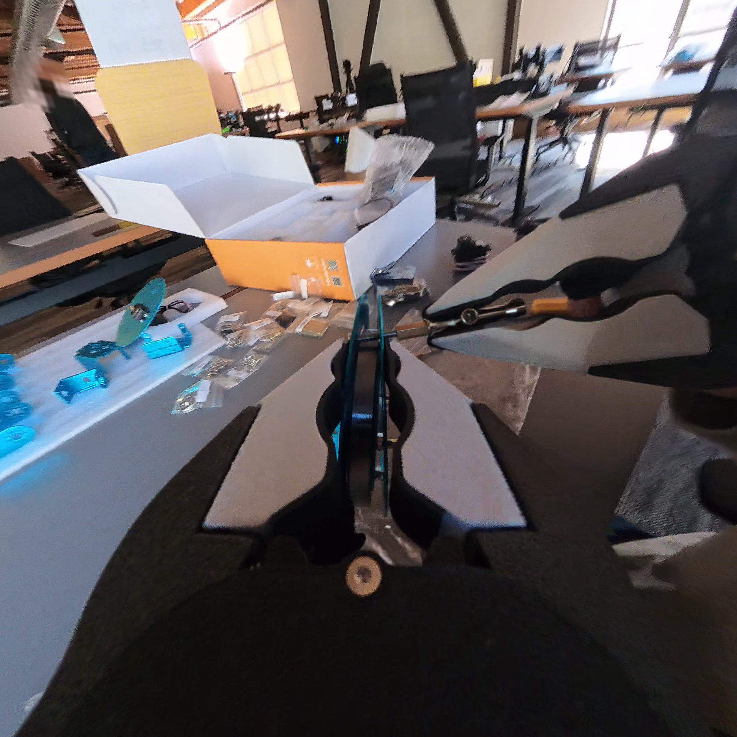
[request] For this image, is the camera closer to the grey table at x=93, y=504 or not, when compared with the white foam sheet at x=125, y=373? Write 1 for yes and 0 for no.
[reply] 1
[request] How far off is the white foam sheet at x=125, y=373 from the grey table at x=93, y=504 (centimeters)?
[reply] 19.6
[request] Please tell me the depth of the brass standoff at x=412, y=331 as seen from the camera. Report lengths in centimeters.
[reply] 14.4
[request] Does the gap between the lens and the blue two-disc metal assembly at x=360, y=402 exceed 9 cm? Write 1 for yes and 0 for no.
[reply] 1
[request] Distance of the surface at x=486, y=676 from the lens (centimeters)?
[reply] 4.1
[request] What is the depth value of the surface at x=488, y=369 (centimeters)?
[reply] 32.5
